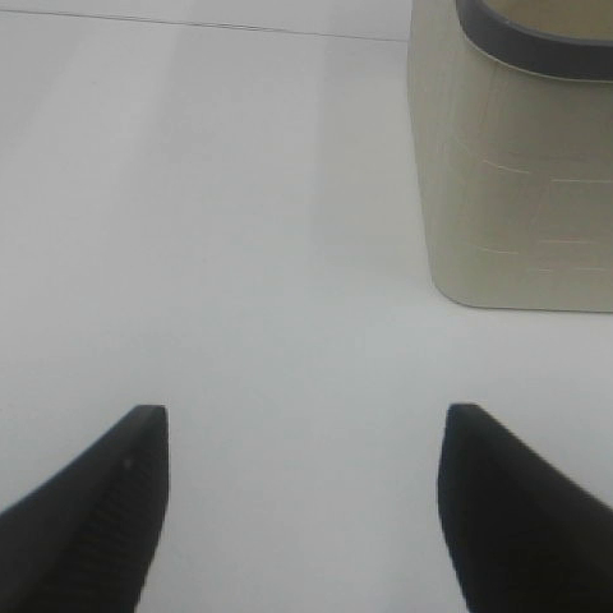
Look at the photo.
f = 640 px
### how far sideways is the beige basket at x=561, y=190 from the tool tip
151 mm right

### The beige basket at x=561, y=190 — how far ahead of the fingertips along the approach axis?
about 254 mm

